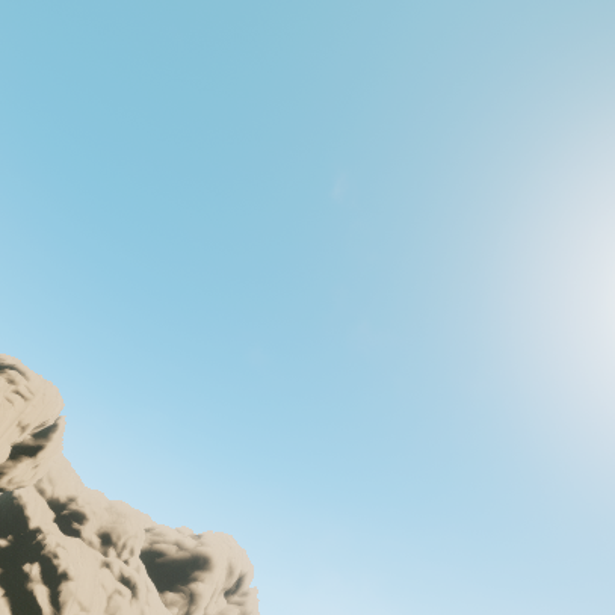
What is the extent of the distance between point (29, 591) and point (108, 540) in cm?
1552

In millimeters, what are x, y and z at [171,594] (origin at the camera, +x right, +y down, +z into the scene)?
(-20628, 43234, 69782)

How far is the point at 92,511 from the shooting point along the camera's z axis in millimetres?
64478

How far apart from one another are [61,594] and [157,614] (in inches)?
497

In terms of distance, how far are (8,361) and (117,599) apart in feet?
98.3

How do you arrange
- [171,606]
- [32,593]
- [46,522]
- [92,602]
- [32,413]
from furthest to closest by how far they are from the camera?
[171,606], [46,522], [92,602], [32,593], [32,413]

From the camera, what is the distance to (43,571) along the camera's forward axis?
164 ft

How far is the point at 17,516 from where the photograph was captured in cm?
5616

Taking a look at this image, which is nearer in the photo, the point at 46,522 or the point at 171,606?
the point at 46,522

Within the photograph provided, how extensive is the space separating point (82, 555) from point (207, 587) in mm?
25671

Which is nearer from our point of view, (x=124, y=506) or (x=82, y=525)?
(x=82, y=525)

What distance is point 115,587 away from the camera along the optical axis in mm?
54457

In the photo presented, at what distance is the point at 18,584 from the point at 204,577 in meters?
33.7

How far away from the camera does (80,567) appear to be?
5273cm

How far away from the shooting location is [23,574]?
48.7 m

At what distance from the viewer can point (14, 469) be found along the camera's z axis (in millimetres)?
43862

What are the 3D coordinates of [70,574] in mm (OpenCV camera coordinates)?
(-26181, 29486, 50395)

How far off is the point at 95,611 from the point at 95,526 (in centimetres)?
1475

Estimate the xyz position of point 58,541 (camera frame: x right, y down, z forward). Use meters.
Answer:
(-29.81, 28.00, 54.65)

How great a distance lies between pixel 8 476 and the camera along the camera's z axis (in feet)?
141

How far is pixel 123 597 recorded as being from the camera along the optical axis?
53.9 m

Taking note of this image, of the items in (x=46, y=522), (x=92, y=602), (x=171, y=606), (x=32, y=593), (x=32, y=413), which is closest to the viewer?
(x=32, y=413)

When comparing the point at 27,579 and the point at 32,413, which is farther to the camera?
the point at 27,579
